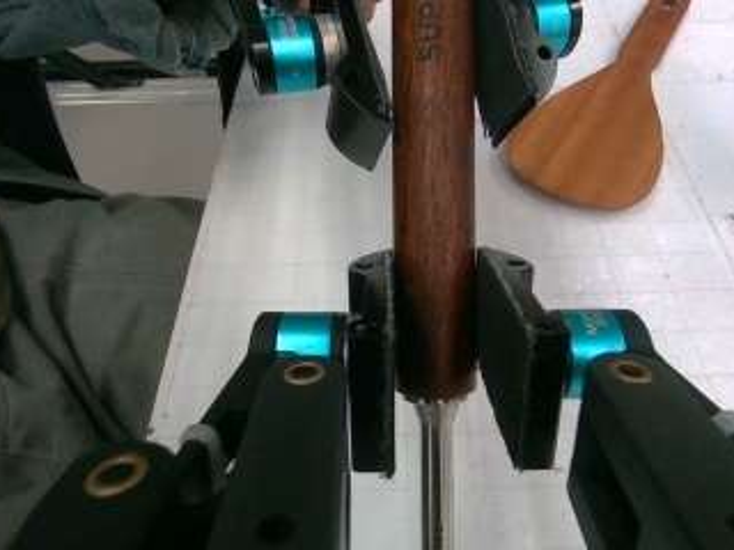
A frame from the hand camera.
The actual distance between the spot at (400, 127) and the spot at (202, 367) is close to 6 in.
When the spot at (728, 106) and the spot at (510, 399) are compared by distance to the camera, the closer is the spot at (510, 399).
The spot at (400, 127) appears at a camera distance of 4 in.
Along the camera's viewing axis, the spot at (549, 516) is 7 in out.
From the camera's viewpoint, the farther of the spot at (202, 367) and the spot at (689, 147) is the spot at (689, 147).
